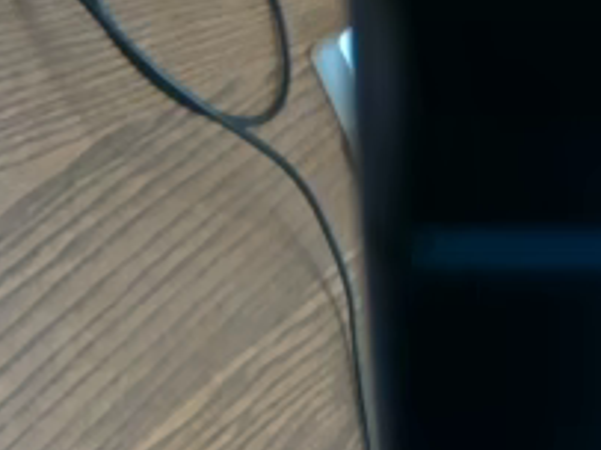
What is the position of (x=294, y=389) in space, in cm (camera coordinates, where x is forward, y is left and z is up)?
(51.1, 0.1, -8.6)

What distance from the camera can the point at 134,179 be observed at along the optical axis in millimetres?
464

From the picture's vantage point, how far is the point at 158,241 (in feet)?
1.52

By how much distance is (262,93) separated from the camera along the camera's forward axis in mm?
567

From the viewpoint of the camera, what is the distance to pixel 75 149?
442mm

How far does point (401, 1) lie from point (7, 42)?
0.41 meters

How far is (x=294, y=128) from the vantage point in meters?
0.58

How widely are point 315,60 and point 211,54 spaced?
99mm

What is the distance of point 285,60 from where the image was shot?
59.4cm

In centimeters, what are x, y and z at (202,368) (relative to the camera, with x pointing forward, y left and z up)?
(46.2, 4.3, -6.7)

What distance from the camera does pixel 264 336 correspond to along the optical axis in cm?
50.7

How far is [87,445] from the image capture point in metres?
0.40

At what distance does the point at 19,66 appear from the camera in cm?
43.0

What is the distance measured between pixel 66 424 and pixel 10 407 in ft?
0.08

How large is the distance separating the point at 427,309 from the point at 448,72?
12 millimetres

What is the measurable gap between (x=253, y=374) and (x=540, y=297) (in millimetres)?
451

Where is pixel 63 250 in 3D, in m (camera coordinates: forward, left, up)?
(0.419, 0.093, -0.011)
